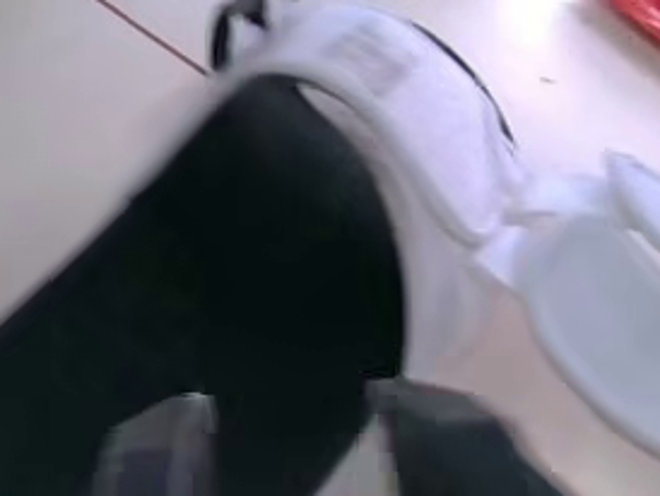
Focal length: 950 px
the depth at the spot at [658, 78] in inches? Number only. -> 17.4
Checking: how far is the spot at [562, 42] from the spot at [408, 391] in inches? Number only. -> 14.0
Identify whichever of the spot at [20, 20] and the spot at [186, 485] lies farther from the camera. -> spot at [20, 20]
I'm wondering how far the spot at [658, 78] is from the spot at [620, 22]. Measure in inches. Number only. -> 1.5
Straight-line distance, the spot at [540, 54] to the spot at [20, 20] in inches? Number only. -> 8.6
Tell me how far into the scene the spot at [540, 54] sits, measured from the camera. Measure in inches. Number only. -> 16.1
